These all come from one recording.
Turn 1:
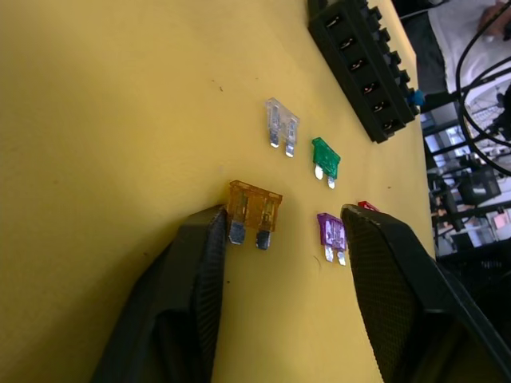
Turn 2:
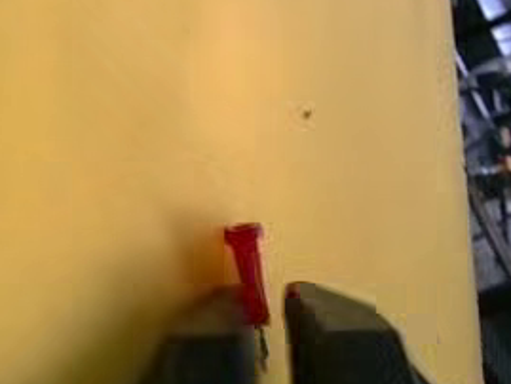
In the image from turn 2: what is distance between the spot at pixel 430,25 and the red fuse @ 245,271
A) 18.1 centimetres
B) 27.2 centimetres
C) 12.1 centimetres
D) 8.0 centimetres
A) 18.1 centimetres
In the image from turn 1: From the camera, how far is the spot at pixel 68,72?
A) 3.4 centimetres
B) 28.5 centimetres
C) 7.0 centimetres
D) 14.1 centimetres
C) 7.0 centimetres
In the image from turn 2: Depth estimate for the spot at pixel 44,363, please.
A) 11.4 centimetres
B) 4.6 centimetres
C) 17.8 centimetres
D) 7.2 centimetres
D) 7.2 centimetres
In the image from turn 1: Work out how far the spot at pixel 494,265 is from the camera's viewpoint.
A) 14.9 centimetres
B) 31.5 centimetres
B) 31.5 centimetres
